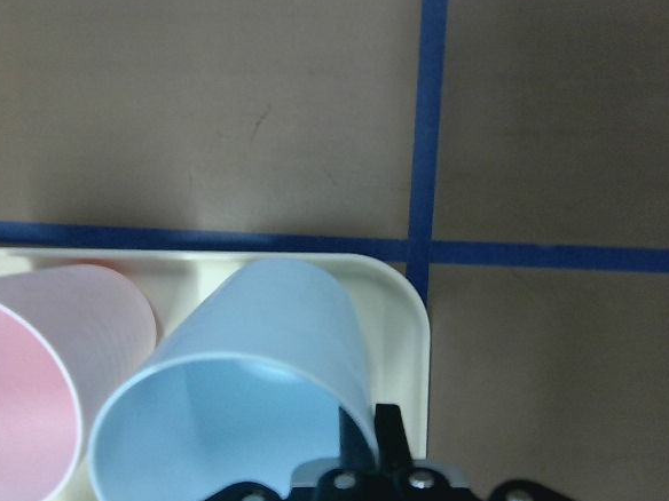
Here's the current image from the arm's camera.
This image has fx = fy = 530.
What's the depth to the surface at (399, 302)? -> Approximately 228 mm.
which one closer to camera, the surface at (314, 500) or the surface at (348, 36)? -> The surface at (314, 500) is the nearer one.
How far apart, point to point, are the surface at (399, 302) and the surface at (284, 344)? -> roughly 101 mm
